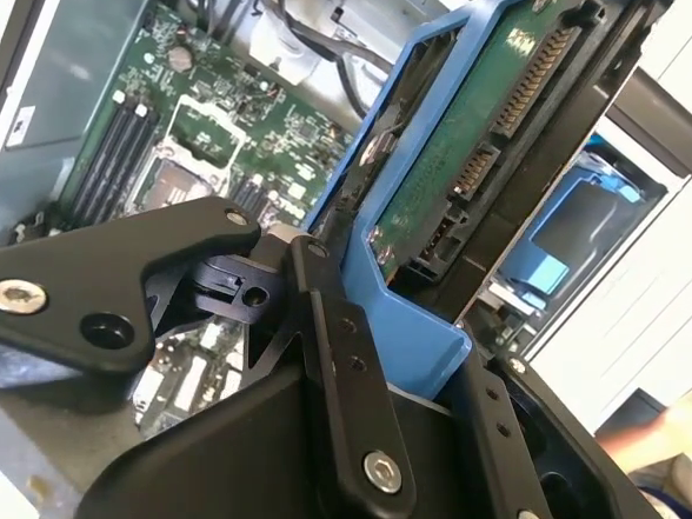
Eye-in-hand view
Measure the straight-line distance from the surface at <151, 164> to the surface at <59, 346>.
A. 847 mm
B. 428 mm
B

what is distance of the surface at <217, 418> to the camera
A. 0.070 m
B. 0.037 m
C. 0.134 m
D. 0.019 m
A

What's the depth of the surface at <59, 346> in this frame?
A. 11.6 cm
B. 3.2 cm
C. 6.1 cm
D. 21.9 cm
C

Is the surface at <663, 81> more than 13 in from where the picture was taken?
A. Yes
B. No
A

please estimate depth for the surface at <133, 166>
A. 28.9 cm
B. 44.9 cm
B

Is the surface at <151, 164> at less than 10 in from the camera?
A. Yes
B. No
B

